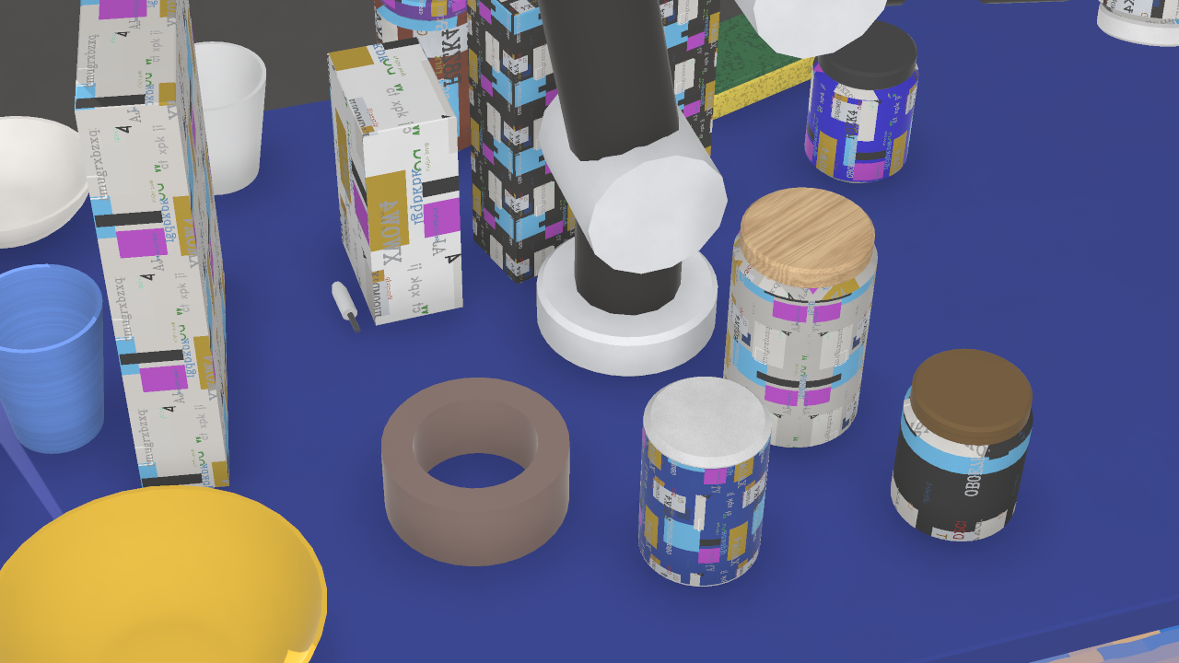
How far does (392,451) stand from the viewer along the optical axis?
1324 millimetres

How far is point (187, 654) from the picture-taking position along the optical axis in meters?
1.264

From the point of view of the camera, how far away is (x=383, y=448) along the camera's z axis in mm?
1326

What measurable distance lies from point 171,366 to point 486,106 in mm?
287

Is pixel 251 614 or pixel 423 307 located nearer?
pixel 251 614

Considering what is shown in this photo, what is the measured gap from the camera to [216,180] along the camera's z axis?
1.567 meters

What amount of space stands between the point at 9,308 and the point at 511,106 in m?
0.340

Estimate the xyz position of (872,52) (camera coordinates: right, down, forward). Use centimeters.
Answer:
(19.9, -19.6, 154.8)

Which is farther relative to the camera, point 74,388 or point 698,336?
point 698,336

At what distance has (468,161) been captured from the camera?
5.283ft

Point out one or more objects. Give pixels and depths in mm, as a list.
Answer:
- jar (863, 106): 1544 mm

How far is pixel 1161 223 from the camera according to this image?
1.569 metres

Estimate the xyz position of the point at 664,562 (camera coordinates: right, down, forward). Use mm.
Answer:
(44, 137, 1303)

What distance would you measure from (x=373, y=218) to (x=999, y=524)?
1.441 feet

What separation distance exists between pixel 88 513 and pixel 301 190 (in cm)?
38.0

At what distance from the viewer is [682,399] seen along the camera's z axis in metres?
1.273

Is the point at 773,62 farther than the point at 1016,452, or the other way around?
the point at 773,62

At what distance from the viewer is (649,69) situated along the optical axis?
131.0 centimetres
